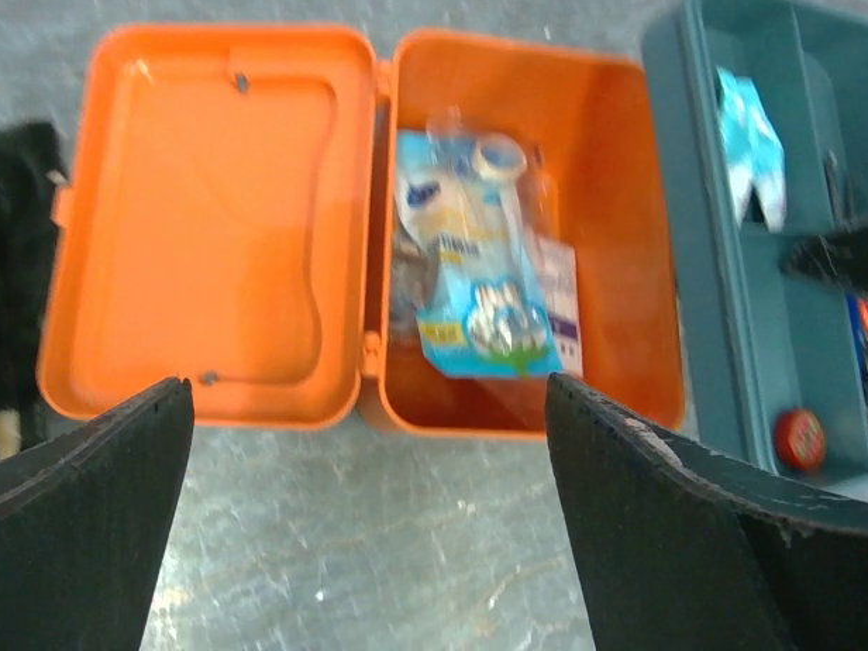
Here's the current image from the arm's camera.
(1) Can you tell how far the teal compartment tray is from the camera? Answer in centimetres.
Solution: 27.4cm.
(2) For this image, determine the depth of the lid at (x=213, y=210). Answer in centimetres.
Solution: 33.5cm.
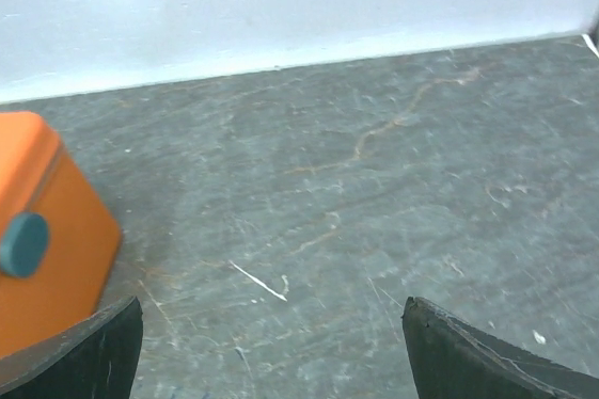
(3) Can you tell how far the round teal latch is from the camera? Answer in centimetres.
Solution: 31.9cm.
